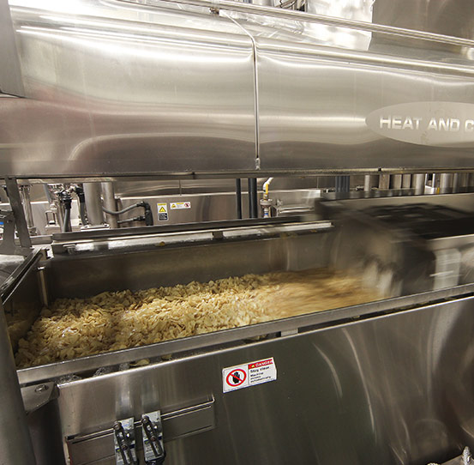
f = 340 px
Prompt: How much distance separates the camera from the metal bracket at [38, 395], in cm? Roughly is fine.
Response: Its depth is about 63 cm.

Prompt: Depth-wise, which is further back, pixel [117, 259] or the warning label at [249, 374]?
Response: It would be pixel [117, 259].

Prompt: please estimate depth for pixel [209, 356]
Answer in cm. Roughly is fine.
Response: It's 77 cm away.

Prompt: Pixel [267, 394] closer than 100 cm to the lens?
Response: Yes.

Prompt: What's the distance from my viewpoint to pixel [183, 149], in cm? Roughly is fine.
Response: About 70 cm.

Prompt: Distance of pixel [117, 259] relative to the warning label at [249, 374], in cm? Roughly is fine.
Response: Somewhere around 65 cm.

